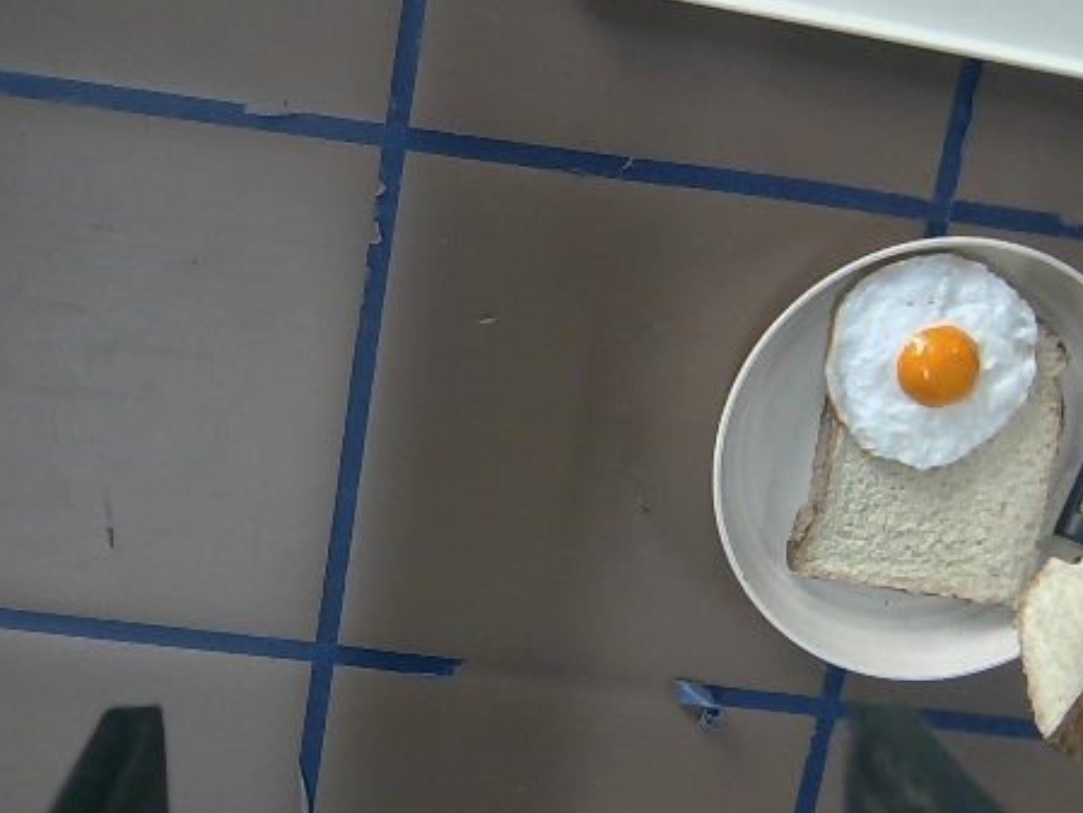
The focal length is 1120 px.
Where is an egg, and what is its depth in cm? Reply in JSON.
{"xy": [929, 358], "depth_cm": 46.5}
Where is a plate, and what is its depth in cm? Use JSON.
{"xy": [867, 630], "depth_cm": 50.9}
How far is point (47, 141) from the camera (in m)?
0.473
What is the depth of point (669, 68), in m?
0.474
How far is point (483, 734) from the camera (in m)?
0.529
